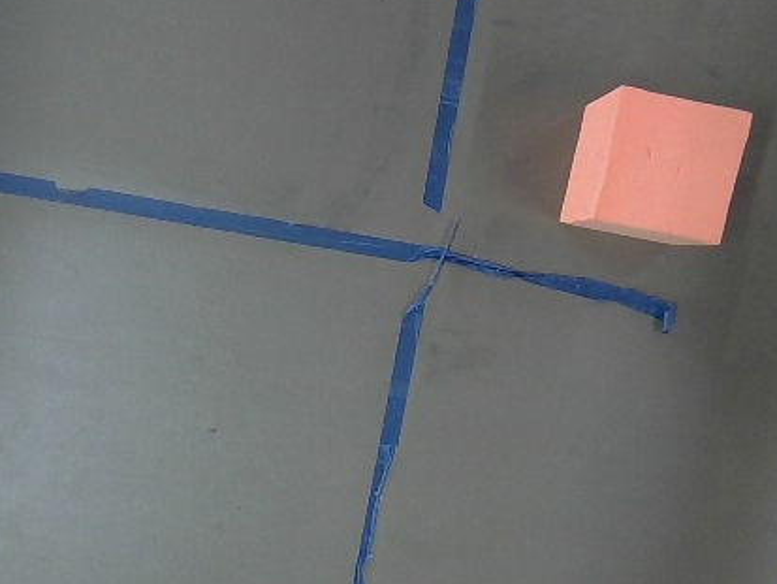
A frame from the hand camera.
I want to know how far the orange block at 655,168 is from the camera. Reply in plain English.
Maybe 38.7 cm.
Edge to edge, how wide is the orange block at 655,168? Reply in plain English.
Best guess: 8.0 cm.
